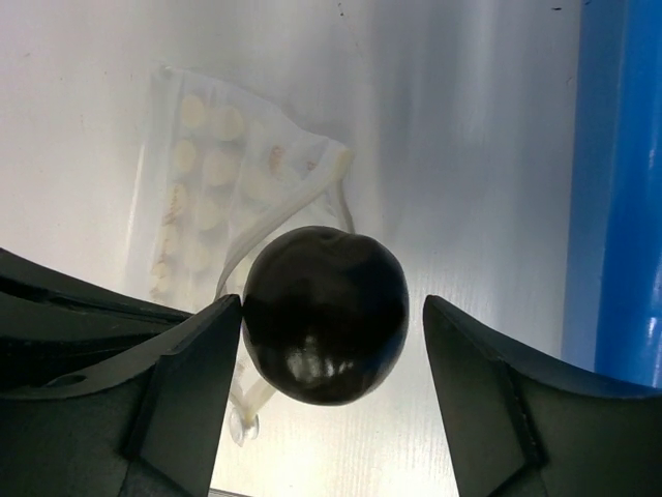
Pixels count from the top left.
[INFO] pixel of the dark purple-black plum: (323, 329)
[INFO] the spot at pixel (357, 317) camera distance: 13cm
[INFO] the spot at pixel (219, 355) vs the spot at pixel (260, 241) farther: the spot at pixel (260, 241)
